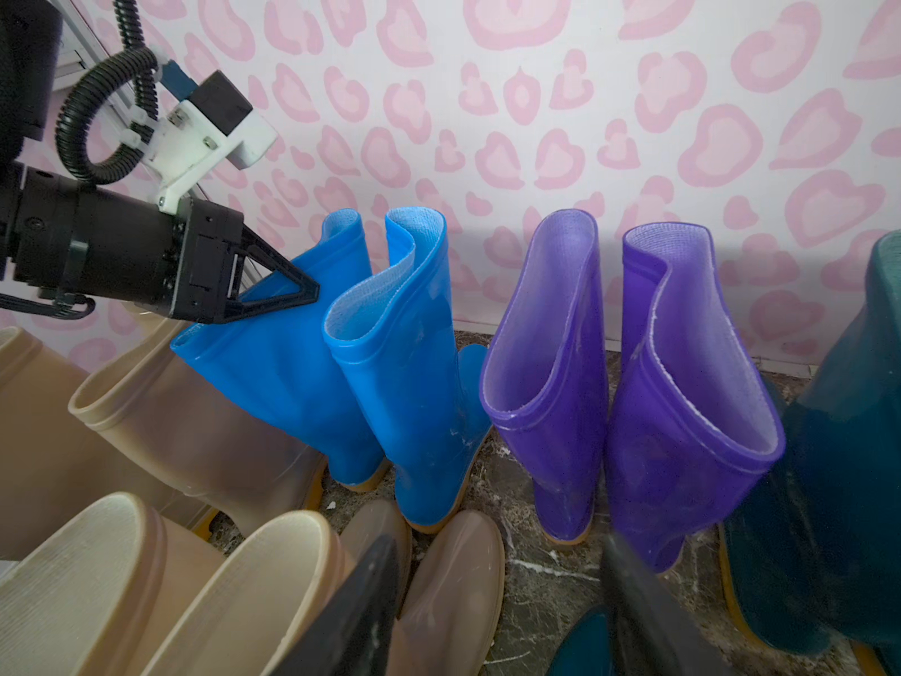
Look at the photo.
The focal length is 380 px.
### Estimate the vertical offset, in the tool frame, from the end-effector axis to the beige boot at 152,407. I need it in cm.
Down 7.8 centimetres.

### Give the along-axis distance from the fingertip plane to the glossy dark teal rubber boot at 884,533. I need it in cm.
4.6 centimetres.

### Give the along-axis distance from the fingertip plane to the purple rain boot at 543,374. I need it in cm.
10.2 centimetres.

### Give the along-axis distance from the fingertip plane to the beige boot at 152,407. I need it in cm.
16.4 centimetres.

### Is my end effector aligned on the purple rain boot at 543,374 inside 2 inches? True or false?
True.

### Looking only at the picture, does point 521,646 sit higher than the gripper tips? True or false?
False.

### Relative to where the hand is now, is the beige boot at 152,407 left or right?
Left.

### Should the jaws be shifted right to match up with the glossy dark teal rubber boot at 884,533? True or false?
True.

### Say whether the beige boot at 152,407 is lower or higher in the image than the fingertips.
Higher.

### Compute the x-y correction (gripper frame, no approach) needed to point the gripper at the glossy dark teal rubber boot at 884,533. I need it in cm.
Right 16.2 centimetres, then down 5.0 centimetres.

